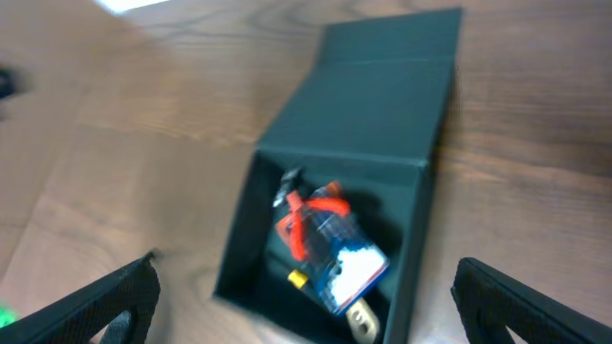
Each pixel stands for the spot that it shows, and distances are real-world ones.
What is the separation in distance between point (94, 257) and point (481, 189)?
664 millimetres

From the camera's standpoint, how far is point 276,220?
0.422 m

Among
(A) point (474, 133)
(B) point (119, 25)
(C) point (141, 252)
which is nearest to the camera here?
(A) point (474, 133)

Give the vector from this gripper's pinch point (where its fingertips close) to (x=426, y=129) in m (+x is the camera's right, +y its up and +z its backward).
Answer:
(0.122, 0.075, -0.210)

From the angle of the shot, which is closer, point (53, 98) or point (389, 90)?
point (389, 90)

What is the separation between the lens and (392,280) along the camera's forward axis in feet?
1.091

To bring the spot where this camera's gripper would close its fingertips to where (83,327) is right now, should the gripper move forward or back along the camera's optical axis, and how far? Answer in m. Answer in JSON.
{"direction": "back", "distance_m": 0.030}

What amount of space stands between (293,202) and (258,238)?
7.7 centimetres

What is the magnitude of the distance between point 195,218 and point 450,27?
1.495 feet

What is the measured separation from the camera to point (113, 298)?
0.242ft

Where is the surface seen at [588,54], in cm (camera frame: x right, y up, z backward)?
(29.0, 11.8, -31.3)

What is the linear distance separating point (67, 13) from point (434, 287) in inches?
39.87

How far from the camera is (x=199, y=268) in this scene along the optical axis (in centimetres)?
46.4

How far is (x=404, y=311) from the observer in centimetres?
29.2

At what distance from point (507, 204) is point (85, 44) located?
1014 mm

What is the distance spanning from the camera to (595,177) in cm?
28.2

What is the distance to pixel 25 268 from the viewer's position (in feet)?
2.297

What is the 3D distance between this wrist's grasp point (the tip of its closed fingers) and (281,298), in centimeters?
31.8

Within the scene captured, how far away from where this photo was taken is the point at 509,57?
0.348 metres

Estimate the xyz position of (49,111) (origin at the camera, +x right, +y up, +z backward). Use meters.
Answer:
(-0.644, 0.151, -0.780)

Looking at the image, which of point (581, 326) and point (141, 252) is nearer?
point (581, 326)

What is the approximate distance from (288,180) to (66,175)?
0.643 m

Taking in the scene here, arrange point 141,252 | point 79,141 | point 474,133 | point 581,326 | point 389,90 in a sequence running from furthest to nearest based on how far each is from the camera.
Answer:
point 79,141, point 141,252, point 389,90, point 474,133, point 581,326

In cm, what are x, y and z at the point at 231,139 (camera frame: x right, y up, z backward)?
(-11.7, 5.2, -51.2)

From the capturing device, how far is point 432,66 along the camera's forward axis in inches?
14.86

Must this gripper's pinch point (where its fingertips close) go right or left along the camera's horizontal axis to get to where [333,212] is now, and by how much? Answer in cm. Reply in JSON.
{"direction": "right", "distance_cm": 3.4}

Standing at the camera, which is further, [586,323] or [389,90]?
[389,90]
